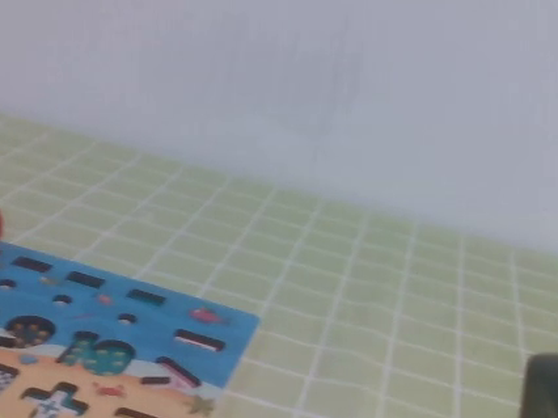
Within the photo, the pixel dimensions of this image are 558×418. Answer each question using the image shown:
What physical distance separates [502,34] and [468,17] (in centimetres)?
3.1

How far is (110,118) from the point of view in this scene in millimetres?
757

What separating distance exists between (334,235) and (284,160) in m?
0.09

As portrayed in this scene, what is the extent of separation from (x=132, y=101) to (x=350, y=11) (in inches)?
8.60

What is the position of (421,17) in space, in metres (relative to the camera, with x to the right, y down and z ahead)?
(0.116, -0.156, 0.660)

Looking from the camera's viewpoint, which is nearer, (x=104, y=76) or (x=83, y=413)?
(x=83, y=413)

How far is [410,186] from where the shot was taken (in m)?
0.71

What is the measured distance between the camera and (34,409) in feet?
1.33

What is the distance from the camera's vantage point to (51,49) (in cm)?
74.6

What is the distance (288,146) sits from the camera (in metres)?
0.73

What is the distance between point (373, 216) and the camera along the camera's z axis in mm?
739

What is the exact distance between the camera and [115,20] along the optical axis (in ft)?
2.37

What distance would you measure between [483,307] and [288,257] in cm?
15.6

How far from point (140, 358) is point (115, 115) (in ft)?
1.15

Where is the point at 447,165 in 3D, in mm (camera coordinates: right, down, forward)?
(148, -38, 699)

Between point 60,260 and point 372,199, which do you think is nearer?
point 60,260

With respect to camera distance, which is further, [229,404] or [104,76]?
[104,76]

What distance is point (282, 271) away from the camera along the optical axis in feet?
1.99

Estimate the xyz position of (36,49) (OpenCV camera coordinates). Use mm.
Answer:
(-225, -148, 749)

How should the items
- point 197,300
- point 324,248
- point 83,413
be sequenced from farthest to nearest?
point 324,248
point 197,300
point 83,413

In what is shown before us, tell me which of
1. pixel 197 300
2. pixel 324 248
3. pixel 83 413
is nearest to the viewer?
pixel 83 413

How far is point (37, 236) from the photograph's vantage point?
22.93 inches

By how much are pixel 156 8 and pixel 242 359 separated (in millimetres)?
359
